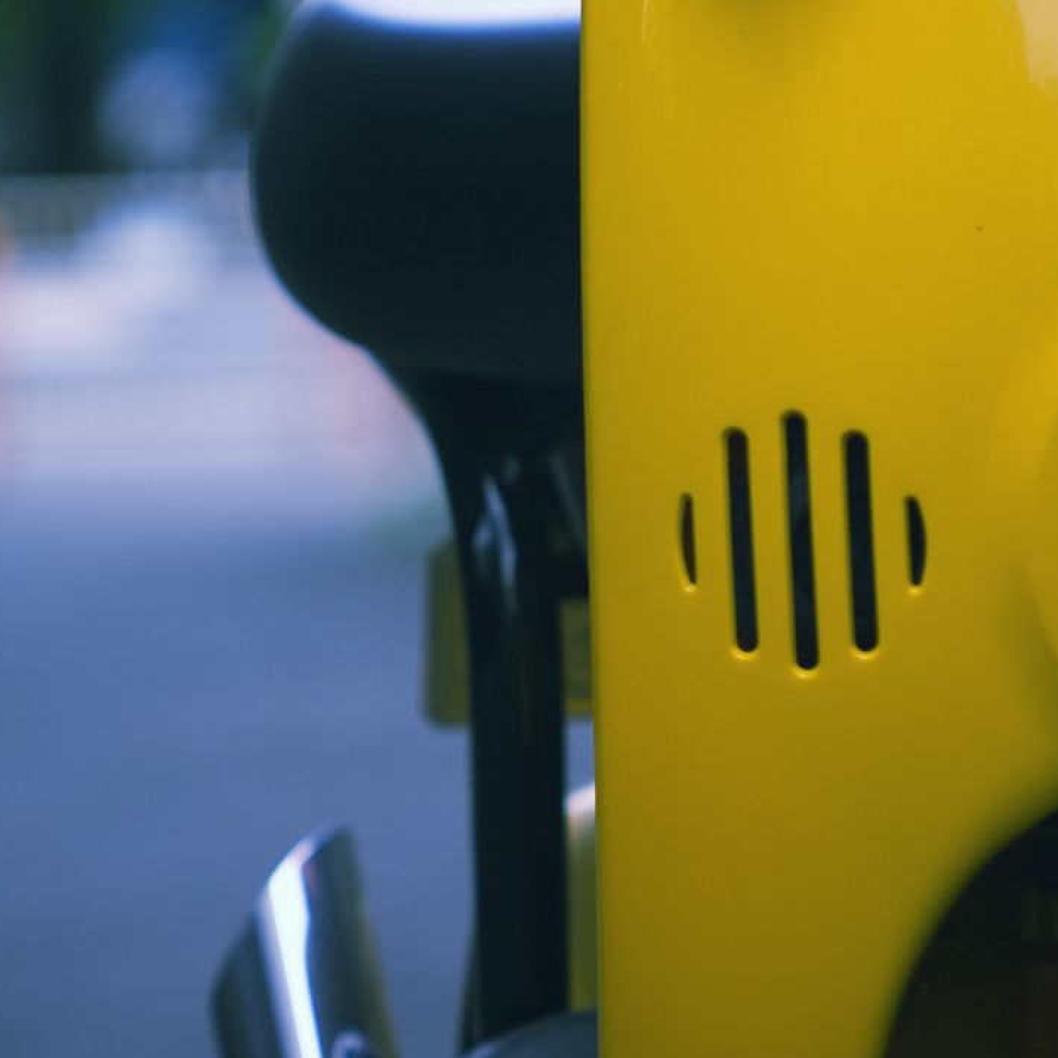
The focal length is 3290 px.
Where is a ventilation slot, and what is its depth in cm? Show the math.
Pixel: (799, 540)
Edge pixels: (792, 412), (808, 668)
Span in pixels = √((808 - 792)² + (668 - 412)²) = 256 px
True span ≈ 8.8 cm
Distance from the camera = focal length · true span / span in pixels = 3290 · 8.8 / 256 = 113.1 cm
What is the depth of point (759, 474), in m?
1.129
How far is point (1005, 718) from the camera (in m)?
1.123
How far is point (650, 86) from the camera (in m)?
1.139
